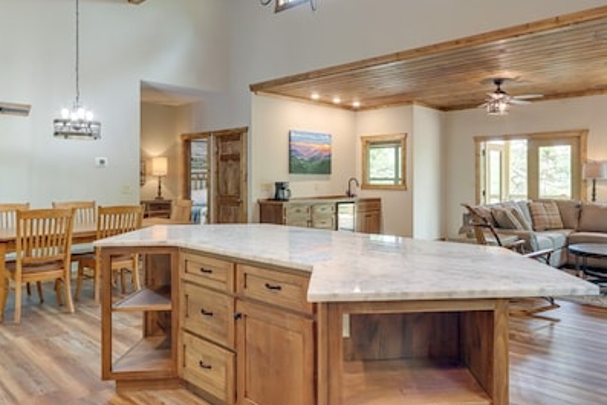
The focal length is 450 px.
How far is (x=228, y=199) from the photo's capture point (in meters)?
7.72

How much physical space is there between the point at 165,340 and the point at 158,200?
561 cm

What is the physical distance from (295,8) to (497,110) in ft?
10.2

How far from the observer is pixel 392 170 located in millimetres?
8239

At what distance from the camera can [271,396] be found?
2.21 metres

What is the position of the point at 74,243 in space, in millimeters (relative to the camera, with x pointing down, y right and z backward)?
(374, -2157, -4842)

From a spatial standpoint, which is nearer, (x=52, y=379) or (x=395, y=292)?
(x=395, y=292)

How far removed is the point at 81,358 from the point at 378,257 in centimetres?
244

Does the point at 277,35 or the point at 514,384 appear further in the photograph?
the point at 277,35

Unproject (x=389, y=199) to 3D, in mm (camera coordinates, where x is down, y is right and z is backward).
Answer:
(-63, 1605, -8215)

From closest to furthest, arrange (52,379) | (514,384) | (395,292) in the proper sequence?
(395,292) → (514,384) → (52,379)

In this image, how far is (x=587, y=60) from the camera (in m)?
4.71

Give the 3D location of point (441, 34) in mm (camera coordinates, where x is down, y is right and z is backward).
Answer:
(-1779, 1460, -4515)

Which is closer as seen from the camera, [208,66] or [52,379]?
[52,379]

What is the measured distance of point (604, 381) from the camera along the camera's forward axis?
2.62 metres

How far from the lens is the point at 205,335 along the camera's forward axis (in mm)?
2582

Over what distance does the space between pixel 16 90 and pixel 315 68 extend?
11.4 ft

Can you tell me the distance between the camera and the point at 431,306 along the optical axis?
1.47 meters

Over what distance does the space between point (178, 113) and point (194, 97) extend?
1.07m

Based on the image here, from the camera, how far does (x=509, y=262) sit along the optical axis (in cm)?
185

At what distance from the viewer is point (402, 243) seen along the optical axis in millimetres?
2404

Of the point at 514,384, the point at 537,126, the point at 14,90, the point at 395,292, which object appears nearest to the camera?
the point at 395,292

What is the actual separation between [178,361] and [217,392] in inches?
15.5
